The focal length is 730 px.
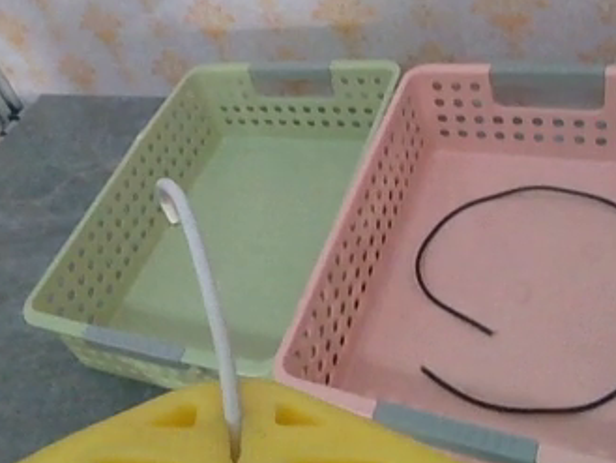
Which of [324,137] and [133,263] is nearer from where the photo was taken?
[133,263]

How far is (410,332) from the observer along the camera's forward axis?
0.52 m

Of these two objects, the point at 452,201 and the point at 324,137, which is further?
the point at 324,137

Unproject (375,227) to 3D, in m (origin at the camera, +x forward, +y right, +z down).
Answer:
(0.539, 0.048, -0.004)

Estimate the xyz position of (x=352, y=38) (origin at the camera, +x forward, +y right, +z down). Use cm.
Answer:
(66.0, 4.1, -17.6)

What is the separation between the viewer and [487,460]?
37.6cm

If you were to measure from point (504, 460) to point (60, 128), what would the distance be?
2.078ft

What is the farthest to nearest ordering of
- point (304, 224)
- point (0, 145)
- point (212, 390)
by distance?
1. point (0, 145)
2. point (304, 224)
3. point (212, 390)

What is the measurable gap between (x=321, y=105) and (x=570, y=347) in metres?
0.29

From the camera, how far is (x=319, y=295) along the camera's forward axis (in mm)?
465

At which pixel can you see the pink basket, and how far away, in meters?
(384, 240), 0.554 meters

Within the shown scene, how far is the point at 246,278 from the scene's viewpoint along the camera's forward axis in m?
0.59

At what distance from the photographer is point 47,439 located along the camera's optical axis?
0.54 metres

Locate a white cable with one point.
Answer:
(206, 287)

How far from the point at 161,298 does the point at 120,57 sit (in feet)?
1.07

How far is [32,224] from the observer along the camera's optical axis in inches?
28.20

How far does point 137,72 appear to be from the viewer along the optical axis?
0.80m

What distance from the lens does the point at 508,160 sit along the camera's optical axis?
0.60m

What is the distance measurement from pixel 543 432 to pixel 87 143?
0.55 metres
